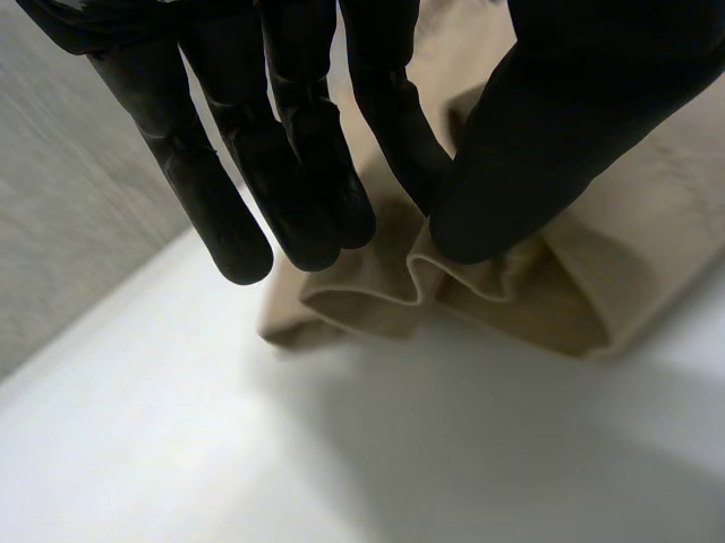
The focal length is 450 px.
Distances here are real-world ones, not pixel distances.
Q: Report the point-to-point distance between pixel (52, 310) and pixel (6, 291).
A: Estimated: 5.4 centimetres.
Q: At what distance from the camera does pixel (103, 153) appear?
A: It's roughly 58.3 centimetres from the lens.
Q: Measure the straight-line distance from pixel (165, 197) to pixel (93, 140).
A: Somewhere around 11.1 centimetres.
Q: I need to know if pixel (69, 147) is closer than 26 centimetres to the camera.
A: No
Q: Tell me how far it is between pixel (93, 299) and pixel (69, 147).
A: Around 19.9 centimetres, point to point.
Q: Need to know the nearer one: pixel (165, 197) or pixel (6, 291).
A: It looks like pixel (6, 291) is nearer.
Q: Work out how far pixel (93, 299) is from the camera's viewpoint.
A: Roughly 59.5 centimetres.
